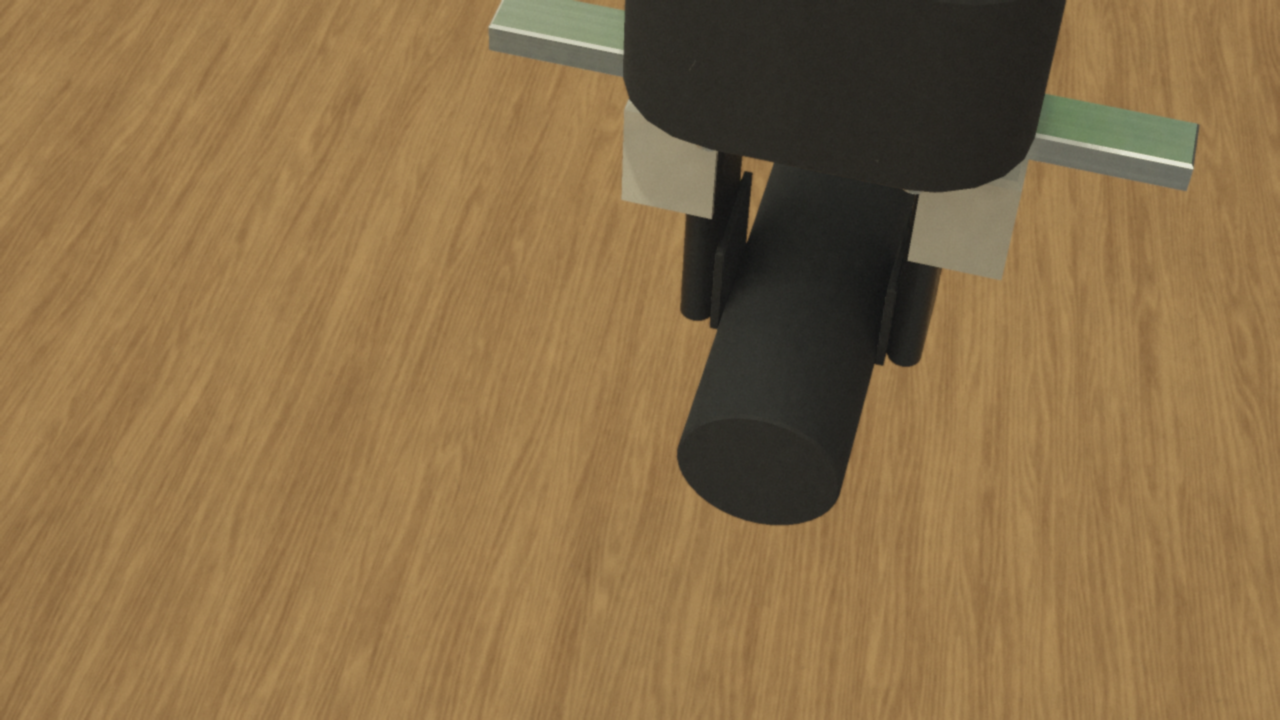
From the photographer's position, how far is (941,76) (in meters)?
0.307

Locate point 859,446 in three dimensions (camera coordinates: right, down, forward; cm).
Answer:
(21.9, 8.6, 206.8)

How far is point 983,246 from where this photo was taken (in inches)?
13.87

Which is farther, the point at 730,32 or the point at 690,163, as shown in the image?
the point at 690,163

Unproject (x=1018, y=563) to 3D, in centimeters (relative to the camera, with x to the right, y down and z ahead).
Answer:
(35.1, 18.9, 192.4)

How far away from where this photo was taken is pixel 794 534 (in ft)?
6.453

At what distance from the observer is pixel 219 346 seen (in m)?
2.243

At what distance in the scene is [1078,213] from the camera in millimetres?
2390

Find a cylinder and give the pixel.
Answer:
(794,349)

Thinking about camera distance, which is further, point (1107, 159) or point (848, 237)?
point (848, 237)

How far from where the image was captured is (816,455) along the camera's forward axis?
357 millimetres

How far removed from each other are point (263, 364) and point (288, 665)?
0.459 m

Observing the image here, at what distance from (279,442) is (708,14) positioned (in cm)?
184.0

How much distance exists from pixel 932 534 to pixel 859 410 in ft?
5.294

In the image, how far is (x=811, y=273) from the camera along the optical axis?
1.236ft

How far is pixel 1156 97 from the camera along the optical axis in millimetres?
2594

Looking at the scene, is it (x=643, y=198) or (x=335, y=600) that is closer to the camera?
(x=643, y=198)

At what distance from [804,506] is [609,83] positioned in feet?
7.667
